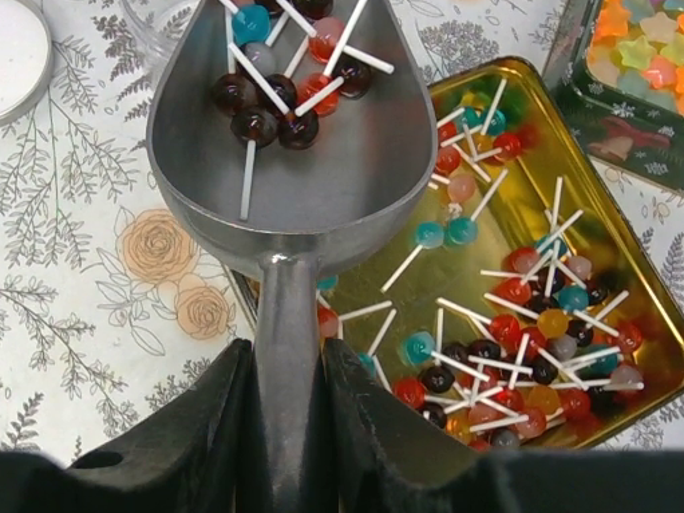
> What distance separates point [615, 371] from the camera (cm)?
29 centimetres.
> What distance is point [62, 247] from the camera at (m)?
0.28 metres.
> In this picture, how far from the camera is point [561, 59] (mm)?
321 millimetres.
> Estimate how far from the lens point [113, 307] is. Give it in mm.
279 millimetres.
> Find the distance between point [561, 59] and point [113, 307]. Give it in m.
0.27 metres.
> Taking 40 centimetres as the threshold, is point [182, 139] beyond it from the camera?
Nope.
